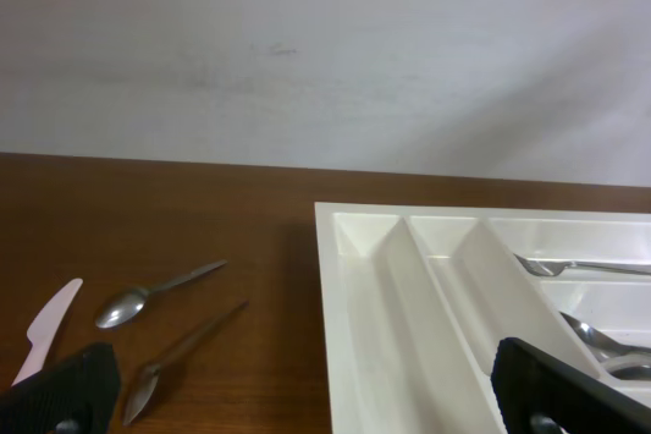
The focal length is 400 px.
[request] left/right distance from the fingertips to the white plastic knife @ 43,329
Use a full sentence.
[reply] Relative to the jaws, the side-to-side position of the white plastic knife @ 43,329 is 21.3cm left.
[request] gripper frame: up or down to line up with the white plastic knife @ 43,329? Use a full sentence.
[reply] To aim directly at the white plastic knife @ 43,329, the end effector must shift, in its own frame, down.
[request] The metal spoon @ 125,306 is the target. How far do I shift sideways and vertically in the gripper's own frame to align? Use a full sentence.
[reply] In the gripper frame, pointing the fingers straight at the metal spoon @ 125,306 calls for a shift of 15.2cm left and 13.5cm down.
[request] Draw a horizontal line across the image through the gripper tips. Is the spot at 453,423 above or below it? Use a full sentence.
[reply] In the image, the spot at 453,423 is below the gripper tips.
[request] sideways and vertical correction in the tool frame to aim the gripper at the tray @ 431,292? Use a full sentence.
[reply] Aligning the claw with the tray @ 431,292 in the gripper's own frame takes 10.1cm right and 12.5cm down.
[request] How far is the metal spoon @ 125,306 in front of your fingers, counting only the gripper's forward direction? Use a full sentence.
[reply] For the fingertips to be even with the metal spoon @ 125,306, the arm must advance 19.1cm.
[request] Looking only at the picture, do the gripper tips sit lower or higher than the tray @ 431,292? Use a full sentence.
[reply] The gripper tips are lower in the picture.
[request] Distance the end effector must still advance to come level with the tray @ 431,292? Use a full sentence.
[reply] Along where the gripper points, the separation between its tips and the tray @ 431,292 is 19.7cm.
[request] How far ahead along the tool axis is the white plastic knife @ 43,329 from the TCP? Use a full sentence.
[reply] The axial distance from the jaws to the white plastic knife @ 43,329 is 17.3cm.
